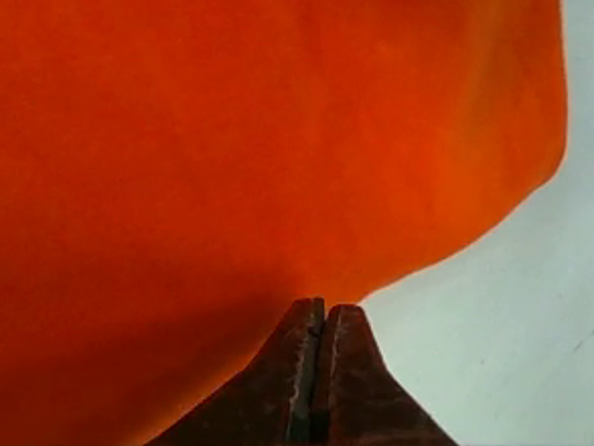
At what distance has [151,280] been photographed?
143 mm

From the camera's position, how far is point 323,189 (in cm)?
16.4

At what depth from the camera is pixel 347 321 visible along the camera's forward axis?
0.13 m

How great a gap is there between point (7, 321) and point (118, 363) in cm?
2.3

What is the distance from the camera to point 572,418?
338mm

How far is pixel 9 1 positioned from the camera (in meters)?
0.12

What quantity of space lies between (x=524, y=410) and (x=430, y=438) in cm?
24.2

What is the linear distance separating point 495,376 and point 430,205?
5.00 inches

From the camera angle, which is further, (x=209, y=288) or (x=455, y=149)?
(x=455, y=149)

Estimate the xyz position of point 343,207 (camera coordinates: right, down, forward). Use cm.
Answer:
(1.0, -0.3, 16.9)

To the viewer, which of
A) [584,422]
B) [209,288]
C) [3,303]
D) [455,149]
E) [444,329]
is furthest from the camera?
[584,422]

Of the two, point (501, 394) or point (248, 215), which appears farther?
point (501, 394)

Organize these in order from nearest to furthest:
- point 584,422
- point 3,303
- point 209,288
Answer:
point 3,303
point 209,288
point 584,422

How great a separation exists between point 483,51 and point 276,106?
6.4 centimetres

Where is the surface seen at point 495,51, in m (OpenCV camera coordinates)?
(0.050, -0.043, 0.197)

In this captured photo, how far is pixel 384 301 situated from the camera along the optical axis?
238 mm

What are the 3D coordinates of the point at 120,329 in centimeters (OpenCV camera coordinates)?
(-3.1, 1.9, 14.2)

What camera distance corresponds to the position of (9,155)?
124 millimetres

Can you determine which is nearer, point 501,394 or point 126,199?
point 126,199

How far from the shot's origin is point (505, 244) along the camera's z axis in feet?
0.92

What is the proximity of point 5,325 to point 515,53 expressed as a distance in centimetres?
14.5

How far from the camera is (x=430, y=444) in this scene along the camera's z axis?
0.08m

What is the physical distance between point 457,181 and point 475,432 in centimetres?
13.2
